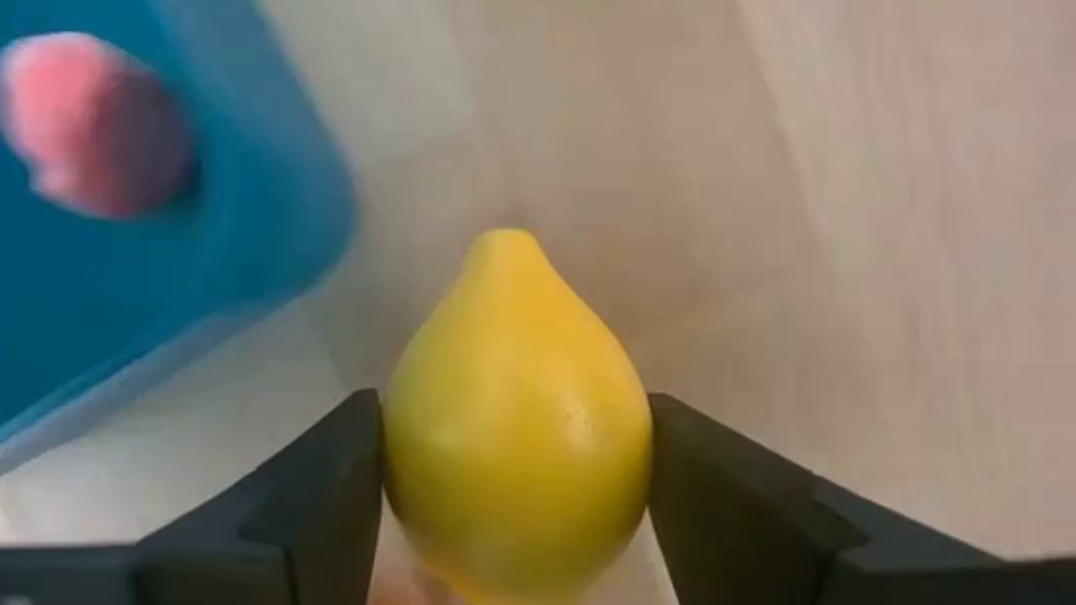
(1) Tell me the width of the yellow lemon at pixel (x=515, y=403) in the real world.
Solution: 1.7 inches
(2) Tell me the width of the pink fruit at pixel (x=94, y=127) in the real world.
Solution: 1.1 inches
(3) Could you estimate how far the yellow lemon at pixel (x=515, y=403) is from the camera?
Solution: 3.5 inches
